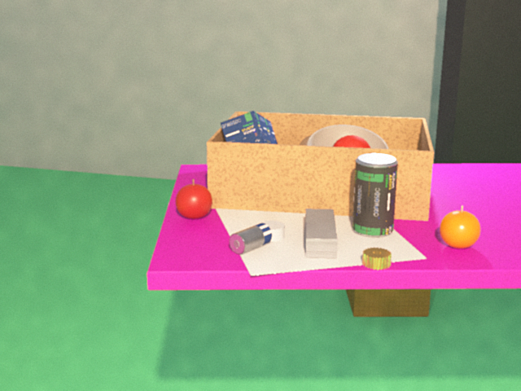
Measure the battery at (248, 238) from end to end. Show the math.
Actual size ~ 6.7 cm
Opposite edges: (230, 246), (270, 230)
Apparent size = sqrt((270 - 230)**2 + (246 - 230)**2) = 43 px
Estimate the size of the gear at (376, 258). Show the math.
Actual size ~ 4.0 cm
Opposite edges: (362, 258), (391, 258)
Apparent size = 391 - 362 = 29 px
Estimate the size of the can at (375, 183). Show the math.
Actual size ~ 13.1 cm
Opposite edges: (373, 237), (377, 154)
Apparent size = sqrt((377 - 373)**2 + (237 - 154)**2) = 83 px
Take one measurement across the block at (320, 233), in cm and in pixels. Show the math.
Actual size ~ 4.6 cm
Opposite edges: (305, 233), (336, 233)
Apparent size = 336 - 305 = 31 px
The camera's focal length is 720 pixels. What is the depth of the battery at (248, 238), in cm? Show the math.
Depth = focal length * actual size / apparent size = 720 * 6.7 / 43 = 112.2 cm
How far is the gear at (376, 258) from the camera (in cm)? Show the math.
Depth = focal length * actual size / apparent size = 720 * 4.0 / 29 = 99.3 cm
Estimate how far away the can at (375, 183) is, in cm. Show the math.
Depth = focal length * actual size / apparent size = 720 * 13.1 / 83 = 113.6 cm
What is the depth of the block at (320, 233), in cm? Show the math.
Depth = focal length * actual size / apparent size = 720 * 4.6 / 31 = 106.8 cm
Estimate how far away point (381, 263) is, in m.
1.021
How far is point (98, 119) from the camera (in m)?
4.337
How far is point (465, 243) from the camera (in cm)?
107.9
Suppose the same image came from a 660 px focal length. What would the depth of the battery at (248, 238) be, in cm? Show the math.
Depth = focal length * actual size / apparent size = 660 * 6.7 / 43 = 102.8 cm
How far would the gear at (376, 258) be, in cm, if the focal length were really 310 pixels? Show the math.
Depth = focal length * actual size / apparent size = 310 * 4.0 / 29 = 42.8 cm
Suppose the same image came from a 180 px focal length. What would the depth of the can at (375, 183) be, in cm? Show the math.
Depth = focal length * actual size / apparent size = 180 * 13.1 / 83 = 28.4 cm
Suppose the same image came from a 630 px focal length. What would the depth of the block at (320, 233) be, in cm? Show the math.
Depth = focal length * actual size / apparent size = 630 * 4.6 / 31 = 93.5 cm
